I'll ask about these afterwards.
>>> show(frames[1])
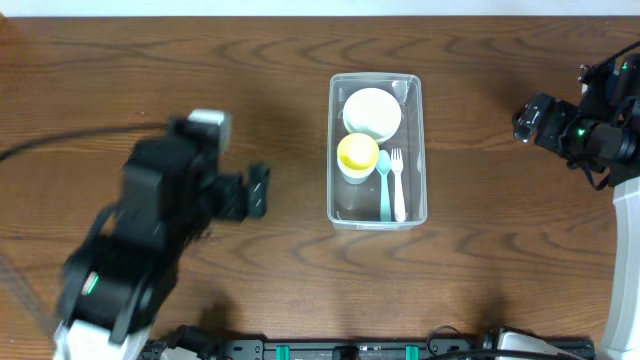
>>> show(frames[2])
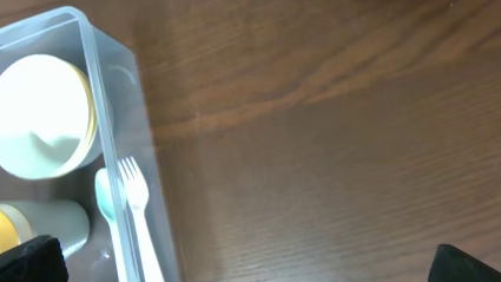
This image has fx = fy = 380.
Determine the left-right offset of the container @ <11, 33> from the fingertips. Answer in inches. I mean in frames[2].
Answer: Left by 8 in
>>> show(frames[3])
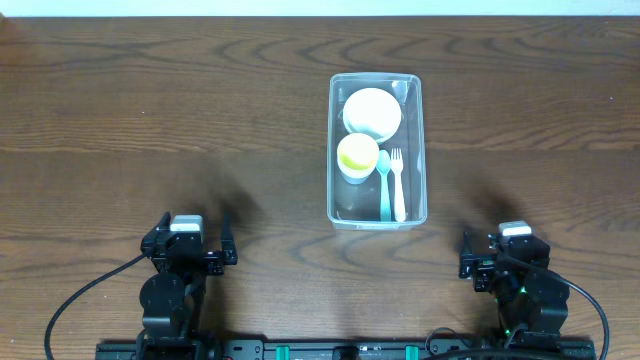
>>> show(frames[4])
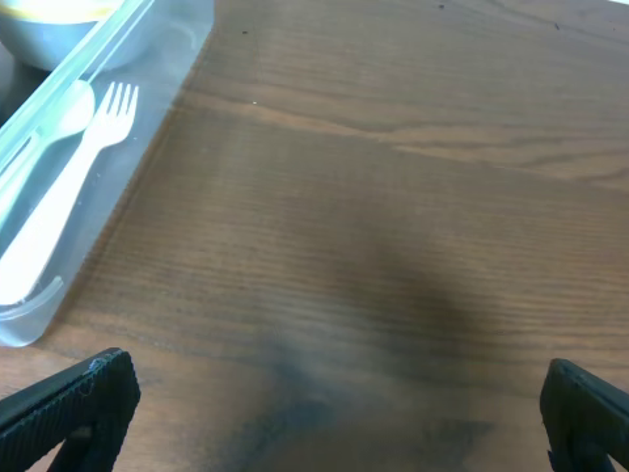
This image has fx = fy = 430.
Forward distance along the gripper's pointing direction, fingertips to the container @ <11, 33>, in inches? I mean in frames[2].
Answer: 11 in
